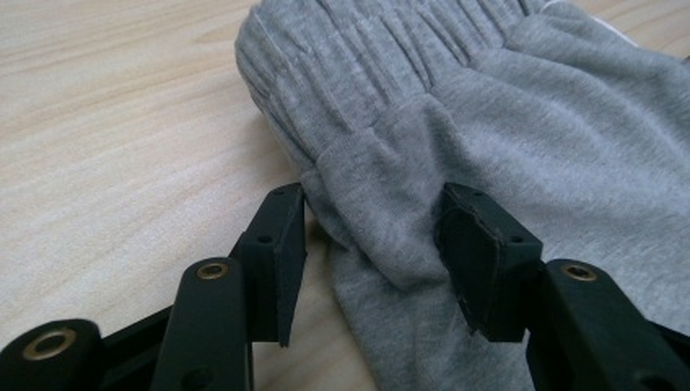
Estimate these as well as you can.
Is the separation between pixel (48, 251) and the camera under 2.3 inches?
No
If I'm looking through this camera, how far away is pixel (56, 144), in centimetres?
11.2 centimetres
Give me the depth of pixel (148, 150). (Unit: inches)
4.6 inches
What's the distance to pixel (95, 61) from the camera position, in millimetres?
127 millimetres
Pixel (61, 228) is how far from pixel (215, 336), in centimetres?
8.0 centimetres
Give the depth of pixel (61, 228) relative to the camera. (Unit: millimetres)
102 millimetres
